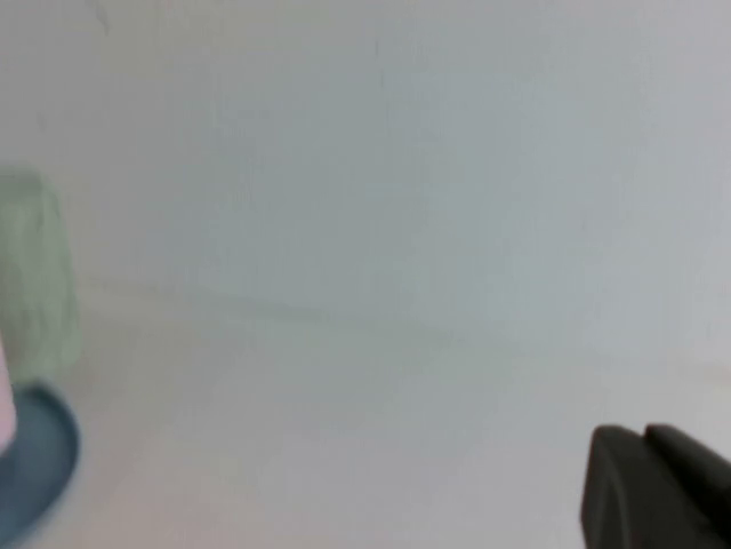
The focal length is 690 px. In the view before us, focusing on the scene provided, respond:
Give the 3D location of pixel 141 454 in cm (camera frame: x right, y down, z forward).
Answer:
(-12.6, 9.4, 39.6)

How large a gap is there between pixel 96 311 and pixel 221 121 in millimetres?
178

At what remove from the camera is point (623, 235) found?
59.3 centimetres

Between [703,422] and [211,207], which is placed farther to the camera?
[211,207]

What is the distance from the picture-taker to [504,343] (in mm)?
577

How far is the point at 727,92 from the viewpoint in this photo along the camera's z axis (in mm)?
538

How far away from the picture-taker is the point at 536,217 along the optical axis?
58.8 centimetres

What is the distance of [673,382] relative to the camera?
0.565 m

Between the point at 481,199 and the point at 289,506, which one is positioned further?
the point at 481,199

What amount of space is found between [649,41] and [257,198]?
12.95 inches

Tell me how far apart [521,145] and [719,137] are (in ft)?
0.510

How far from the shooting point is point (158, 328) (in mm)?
507

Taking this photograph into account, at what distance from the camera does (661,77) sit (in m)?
0.535

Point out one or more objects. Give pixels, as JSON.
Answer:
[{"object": "cup", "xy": [3, 404]}]

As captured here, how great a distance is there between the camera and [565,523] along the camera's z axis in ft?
1.336

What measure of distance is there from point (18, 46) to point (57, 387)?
271mm

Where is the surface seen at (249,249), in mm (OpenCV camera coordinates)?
(-100, -35, 608)

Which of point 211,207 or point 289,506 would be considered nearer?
point 289,506
